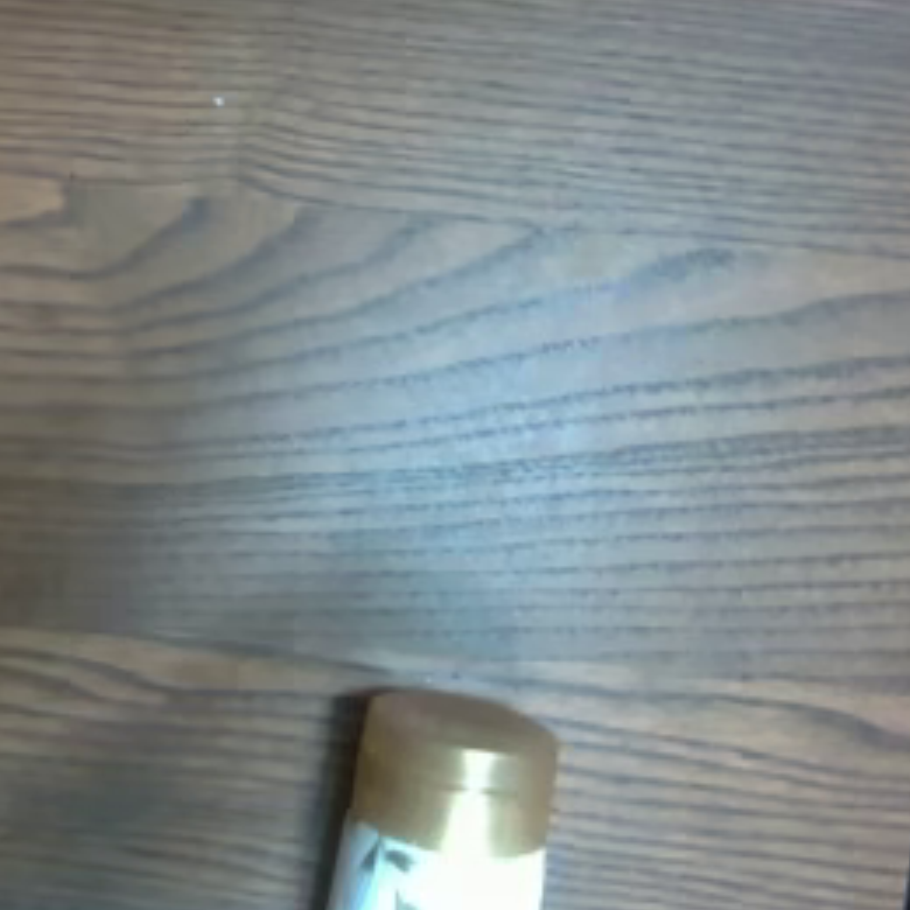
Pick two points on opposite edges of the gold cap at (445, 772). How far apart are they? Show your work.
Actual size ≈ 4.6 cm
Endpoints: (358, 758), (552, 790)
Apparent size = √((552 - 358)² + (790 - 758)²) = 197 px
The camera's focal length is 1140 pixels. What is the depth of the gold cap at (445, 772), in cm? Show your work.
Depth = focal length · actual size / apparent size = 1140 · 4.6 / 197 = 26.6 cm
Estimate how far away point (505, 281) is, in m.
0.31
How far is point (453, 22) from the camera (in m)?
0.32
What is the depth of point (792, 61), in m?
0.32
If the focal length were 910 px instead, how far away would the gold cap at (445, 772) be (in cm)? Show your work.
Depth = focal length · actual size / apparent size = 910 · 4.6 / 197 = 21.2 cm
